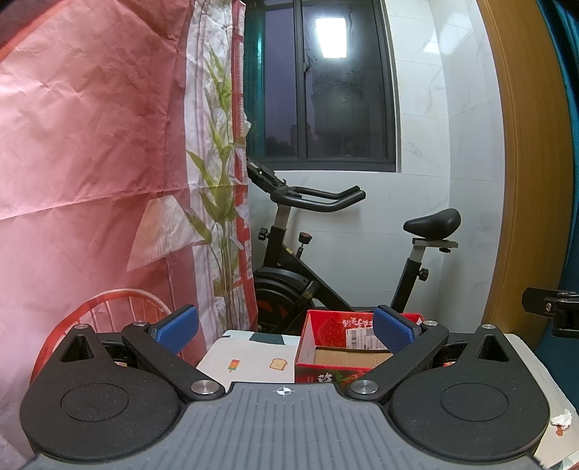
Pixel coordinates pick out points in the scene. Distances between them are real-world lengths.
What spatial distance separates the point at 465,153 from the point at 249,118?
1.191 metres

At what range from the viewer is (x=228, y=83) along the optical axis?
2.399 feet

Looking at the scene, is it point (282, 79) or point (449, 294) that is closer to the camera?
point (449, 294)

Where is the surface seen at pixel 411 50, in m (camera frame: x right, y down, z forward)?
(0.649, -0.989, 1.013)

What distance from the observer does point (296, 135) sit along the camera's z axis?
1415mm

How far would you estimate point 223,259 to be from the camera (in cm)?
78.7

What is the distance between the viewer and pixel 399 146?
3.854 ft

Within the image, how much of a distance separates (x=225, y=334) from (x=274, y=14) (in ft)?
6.038

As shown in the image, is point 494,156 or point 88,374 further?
point 494,156

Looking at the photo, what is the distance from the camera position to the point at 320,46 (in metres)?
1.245

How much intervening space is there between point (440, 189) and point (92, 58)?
1.399 metres

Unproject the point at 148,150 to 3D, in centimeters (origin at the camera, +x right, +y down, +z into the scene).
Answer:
(-25.2, -16.9, 43.1)

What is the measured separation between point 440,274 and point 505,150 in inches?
31.85

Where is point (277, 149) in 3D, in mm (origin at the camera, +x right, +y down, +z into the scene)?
(-44, -529, 1469)

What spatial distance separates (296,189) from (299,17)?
1.125 metres

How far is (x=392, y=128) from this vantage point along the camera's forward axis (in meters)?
1.258

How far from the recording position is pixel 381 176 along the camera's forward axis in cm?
122.6

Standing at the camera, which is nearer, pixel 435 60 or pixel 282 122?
pixel 435 60

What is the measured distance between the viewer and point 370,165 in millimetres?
1298

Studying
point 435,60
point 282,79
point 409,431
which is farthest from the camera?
point 282,79

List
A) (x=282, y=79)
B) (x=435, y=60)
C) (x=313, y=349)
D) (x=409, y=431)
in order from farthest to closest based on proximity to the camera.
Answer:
(x=282, y=79), (x=435, y=60), (x=313, y=349), (x=409, y=431)

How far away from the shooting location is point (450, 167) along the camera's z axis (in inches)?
44.08

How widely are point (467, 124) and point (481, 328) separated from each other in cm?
118.4
